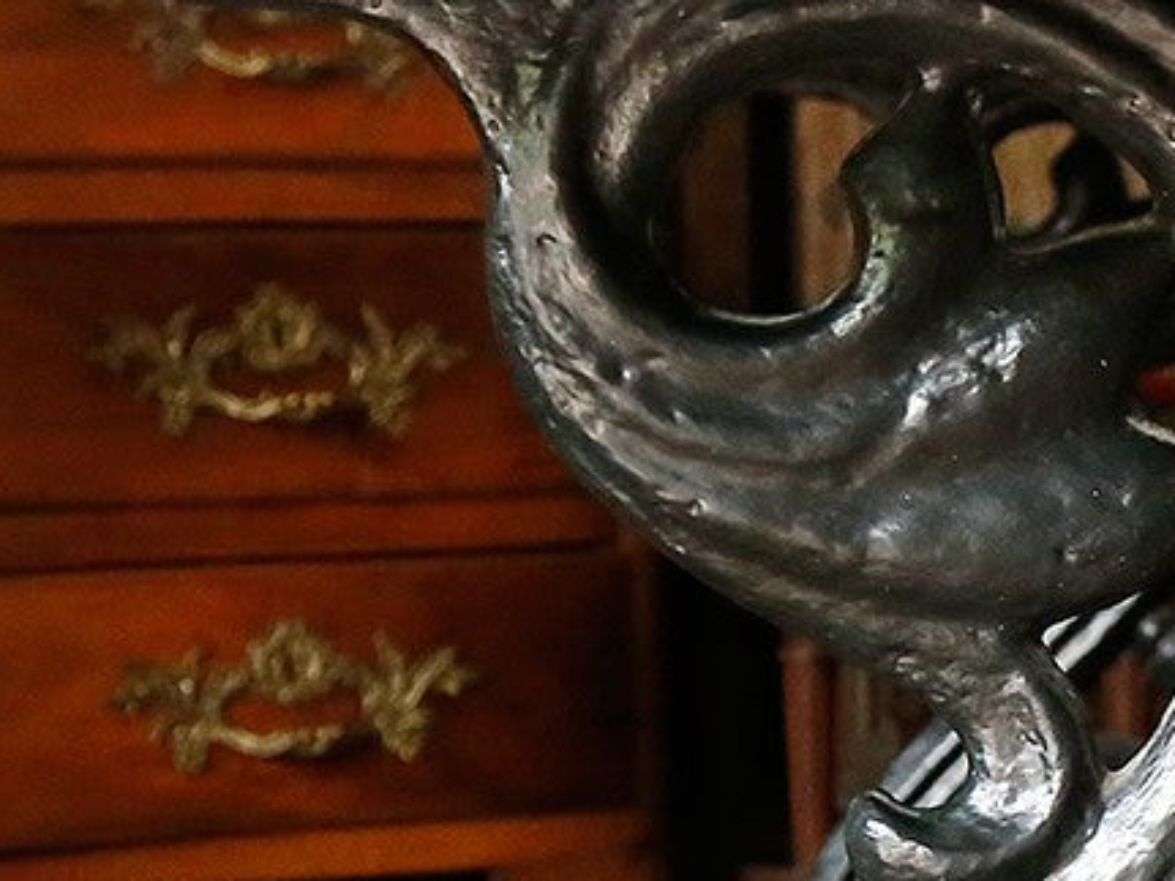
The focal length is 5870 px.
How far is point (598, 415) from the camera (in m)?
1.243
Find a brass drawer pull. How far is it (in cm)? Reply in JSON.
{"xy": [276, 364], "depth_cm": 244.7}
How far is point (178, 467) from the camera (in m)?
2.440
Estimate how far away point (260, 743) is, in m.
2.466
